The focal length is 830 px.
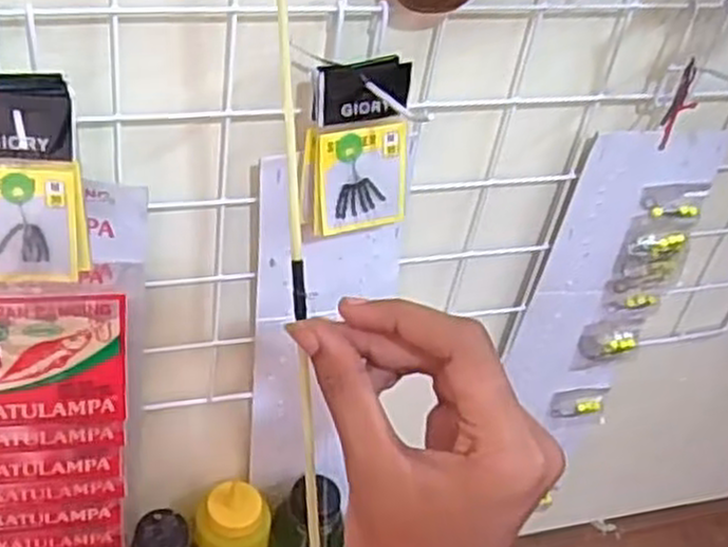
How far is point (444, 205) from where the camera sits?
0.55 meters

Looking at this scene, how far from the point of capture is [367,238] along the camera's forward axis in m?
0.53

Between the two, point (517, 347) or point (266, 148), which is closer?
point (266, 148)

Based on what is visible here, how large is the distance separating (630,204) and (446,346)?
0.33 metres

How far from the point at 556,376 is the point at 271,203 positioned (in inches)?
12.10

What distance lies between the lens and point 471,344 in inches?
11.37

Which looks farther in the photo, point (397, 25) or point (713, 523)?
point (713, 523)

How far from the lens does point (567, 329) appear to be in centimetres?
64.8

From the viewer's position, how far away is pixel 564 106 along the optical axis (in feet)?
1.75

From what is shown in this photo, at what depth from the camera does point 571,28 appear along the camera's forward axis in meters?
0.50

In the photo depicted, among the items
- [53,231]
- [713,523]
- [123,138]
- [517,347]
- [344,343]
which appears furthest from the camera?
[713,523]

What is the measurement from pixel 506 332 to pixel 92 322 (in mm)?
320

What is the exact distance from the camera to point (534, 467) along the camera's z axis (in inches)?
11.27

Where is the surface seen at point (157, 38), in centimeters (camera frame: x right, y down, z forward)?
(-10.6, -12.1, 41.9)

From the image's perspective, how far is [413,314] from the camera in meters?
0.30

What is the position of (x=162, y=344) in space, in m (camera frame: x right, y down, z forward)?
(-0.141, 0.049, 0.572)

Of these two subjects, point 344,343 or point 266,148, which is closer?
point 344,343

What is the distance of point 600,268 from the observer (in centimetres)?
60.9

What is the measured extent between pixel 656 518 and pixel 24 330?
2.436 feet

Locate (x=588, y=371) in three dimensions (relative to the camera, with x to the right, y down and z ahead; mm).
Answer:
(175, 77, 679)

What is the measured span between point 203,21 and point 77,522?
0.39 metres

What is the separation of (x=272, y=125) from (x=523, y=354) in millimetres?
294

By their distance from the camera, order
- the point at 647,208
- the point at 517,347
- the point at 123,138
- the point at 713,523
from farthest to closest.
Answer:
the point at 713,523, the point at 517,347, the point at 647,208, the point at 123,138
